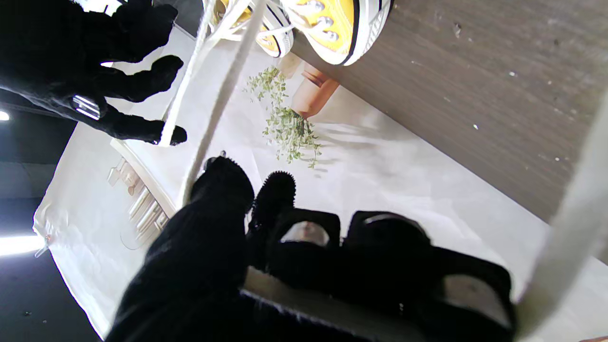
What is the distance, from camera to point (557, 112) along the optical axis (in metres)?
0.167

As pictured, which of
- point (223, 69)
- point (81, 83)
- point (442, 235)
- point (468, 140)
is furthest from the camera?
point (223, 69)

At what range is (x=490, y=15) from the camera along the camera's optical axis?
13.8 centimetres

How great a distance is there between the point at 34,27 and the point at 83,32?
28 mm

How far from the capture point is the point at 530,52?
0.141 meters

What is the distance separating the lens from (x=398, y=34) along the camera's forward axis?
0.749ft

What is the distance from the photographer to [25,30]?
0.155 meters

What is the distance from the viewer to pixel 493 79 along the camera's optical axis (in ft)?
0.608

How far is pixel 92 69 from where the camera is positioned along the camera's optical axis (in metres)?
0.187

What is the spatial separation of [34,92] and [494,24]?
0.954 ft

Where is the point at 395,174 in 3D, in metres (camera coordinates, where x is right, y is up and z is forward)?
(0.190, 0.020, 0.486)

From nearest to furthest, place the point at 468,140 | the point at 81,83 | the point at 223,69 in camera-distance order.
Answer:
the point at 81,83 < the point at 468,140 < the point at 223,69

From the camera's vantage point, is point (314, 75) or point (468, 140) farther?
point (314, 75)

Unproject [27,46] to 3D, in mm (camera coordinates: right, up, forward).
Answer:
(-165, 85, 156)

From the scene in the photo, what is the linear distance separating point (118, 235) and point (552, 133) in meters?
0.969

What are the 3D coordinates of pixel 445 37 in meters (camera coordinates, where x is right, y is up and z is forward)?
(0.109, 0.106, 0.185)

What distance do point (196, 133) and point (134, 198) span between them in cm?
28.6

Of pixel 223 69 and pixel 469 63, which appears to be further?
pixel 223 69

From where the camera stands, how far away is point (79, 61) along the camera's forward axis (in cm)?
17.8

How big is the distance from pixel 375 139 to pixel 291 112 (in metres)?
0.204

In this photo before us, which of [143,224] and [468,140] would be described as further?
[143,224]

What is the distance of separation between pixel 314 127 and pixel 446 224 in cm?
32.0

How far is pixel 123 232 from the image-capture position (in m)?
0.784
